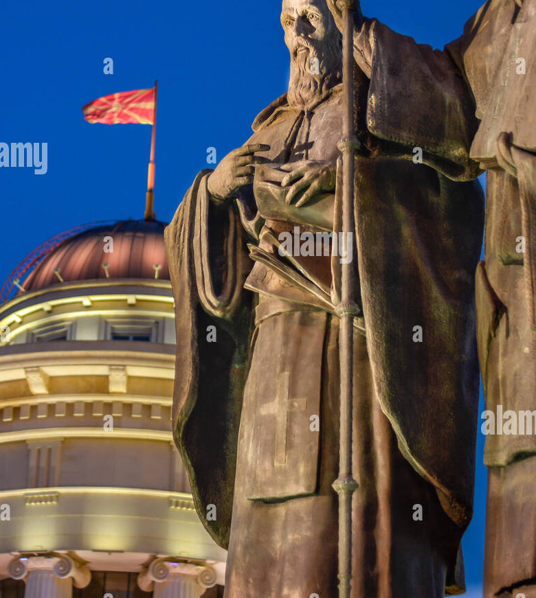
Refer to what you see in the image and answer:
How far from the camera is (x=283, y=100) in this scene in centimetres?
1027

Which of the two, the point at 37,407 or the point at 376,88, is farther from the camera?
the point at 37,407

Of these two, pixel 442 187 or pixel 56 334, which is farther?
pixel 56 334

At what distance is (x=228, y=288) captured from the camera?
9833mm

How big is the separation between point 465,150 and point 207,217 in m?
2.01

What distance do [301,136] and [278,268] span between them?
0.95 meters

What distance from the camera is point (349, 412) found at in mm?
7996

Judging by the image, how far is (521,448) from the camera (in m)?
7.12

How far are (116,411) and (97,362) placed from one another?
52.7 inches

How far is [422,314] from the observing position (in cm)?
870

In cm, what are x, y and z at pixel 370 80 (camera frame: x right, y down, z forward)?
(57, -123, 860)

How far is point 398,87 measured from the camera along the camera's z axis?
8.49 m

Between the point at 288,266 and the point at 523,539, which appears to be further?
the point at 288,266

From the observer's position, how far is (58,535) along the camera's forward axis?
36028 mm

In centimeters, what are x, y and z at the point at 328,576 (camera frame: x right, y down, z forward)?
(34, 154, 856)

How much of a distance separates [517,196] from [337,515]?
2230mm

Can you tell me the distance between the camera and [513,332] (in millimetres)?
7431

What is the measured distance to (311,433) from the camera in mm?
8883

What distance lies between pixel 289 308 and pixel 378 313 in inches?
35.6

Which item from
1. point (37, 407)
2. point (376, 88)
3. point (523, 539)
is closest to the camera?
point (523, 539)

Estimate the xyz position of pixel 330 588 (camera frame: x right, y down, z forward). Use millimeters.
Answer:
(345, 1608, 8548)

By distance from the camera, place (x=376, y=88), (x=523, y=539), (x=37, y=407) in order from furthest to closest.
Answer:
(x=37, y=407) → (x=376, y=88) → (x=523, y=539)

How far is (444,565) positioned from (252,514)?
117 cm
